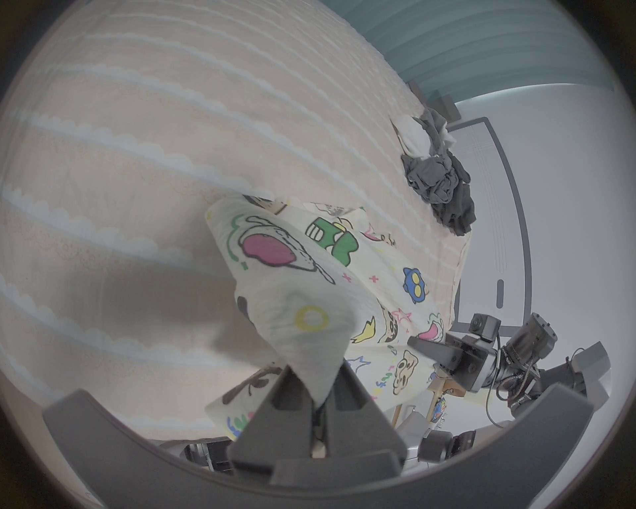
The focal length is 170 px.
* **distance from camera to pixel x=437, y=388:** 61.7cm
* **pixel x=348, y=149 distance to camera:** 25.4cm
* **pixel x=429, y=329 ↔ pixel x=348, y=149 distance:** 28.5cm
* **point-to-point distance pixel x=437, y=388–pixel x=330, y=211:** 102.6cm
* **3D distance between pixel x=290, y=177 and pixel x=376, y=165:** 21.3cm
